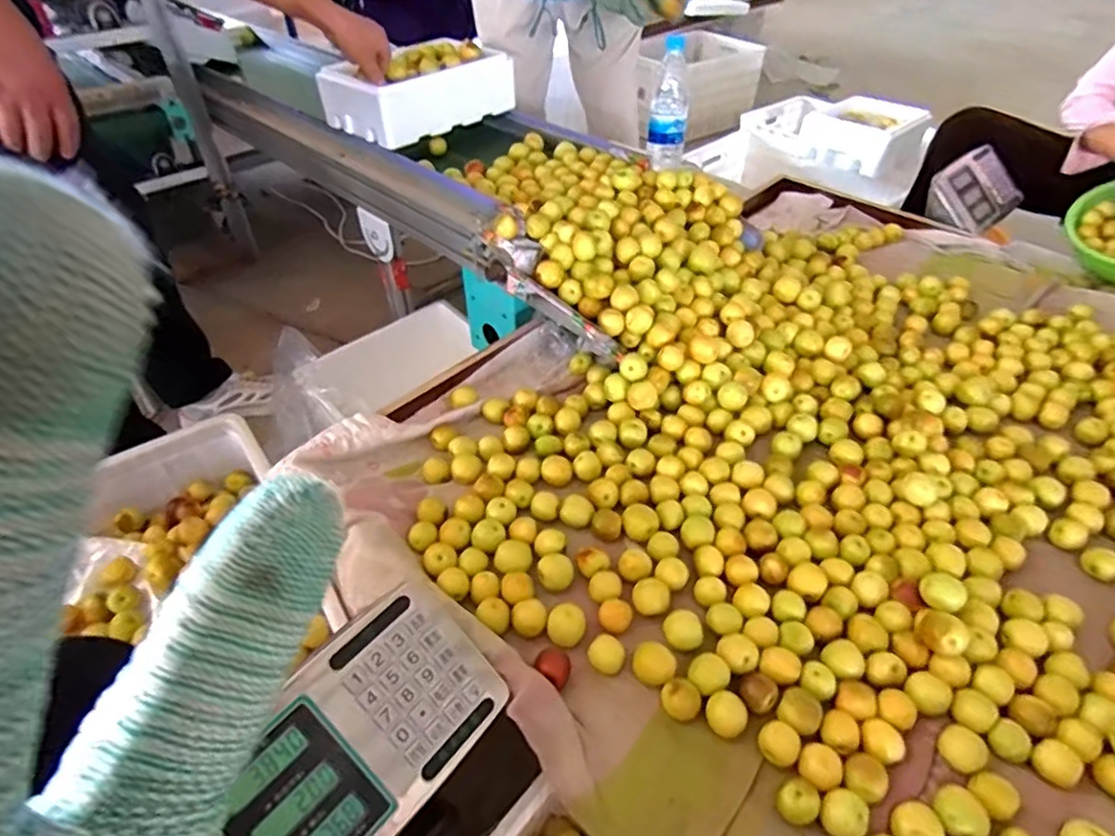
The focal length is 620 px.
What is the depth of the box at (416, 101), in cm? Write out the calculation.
Edge pixels: (324, 116), (513, 71)
Physical span ≈ 39.2 cm
Span in pixels = sqrt((513 - 324)^2 + (116 - 71)^2) = 194 px
Distance = focal length * physical span / span in pixels = 620 * 39.2 / 194 = 125.3 cm
